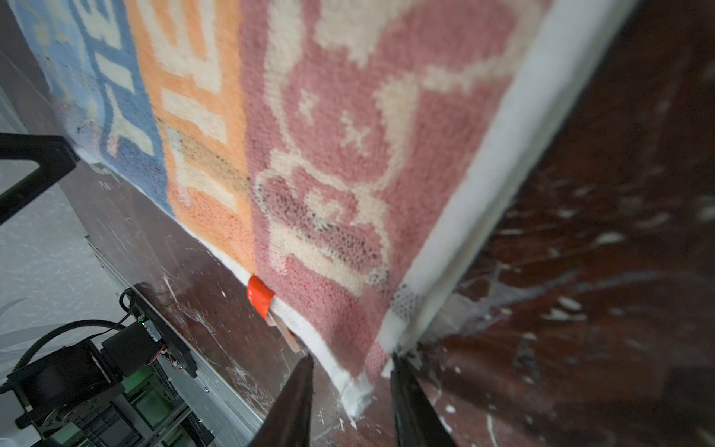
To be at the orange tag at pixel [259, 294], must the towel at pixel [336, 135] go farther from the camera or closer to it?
farther
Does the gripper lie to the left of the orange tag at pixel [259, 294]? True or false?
false
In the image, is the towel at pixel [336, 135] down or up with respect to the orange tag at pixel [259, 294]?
up
